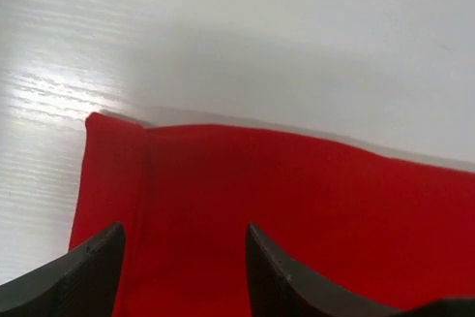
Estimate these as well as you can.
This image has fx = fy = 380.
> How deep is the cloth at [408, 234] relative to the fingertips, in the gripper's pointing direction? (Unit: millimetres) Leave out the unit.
51
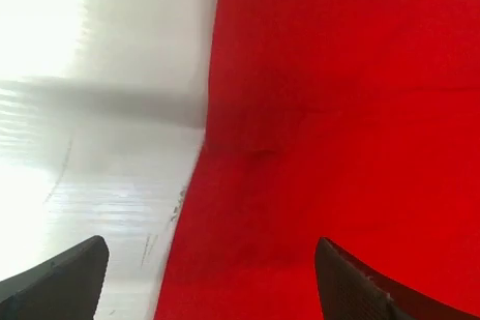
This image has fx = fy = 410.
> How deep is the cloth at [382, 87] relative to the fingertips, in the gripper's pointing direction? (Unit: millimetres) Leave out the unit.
77
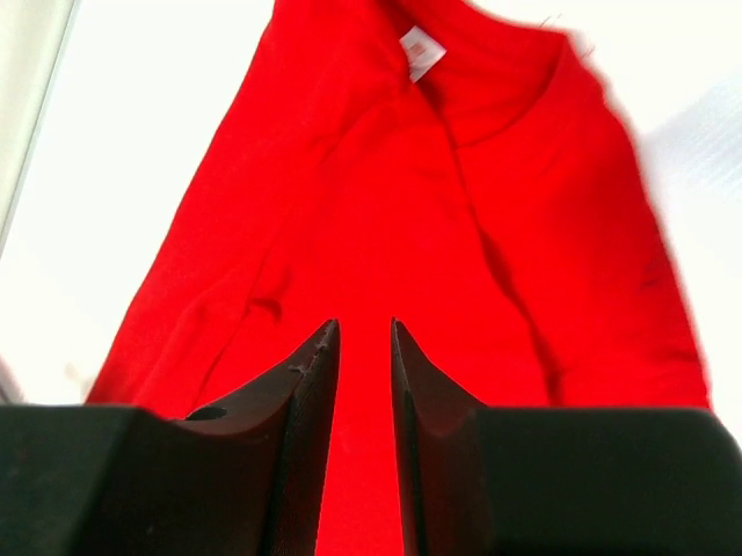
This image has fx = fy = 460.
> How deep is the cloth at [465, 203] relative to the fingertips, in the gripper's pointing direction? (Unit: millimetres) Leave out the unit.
120
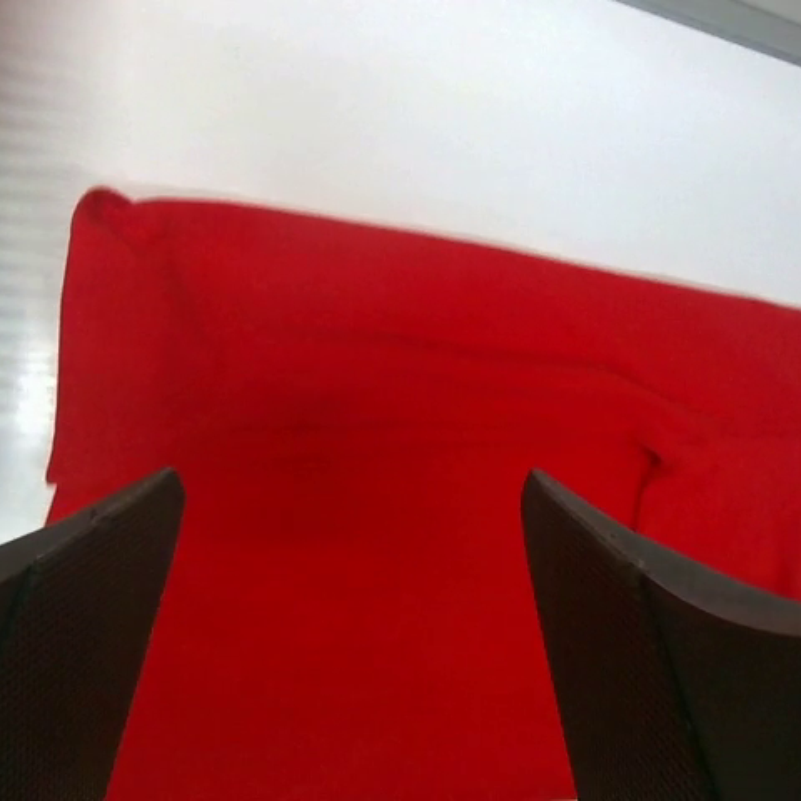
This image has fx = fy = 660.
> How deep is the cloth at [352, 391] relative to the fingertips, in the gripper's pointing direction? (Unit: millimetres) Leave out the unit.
146
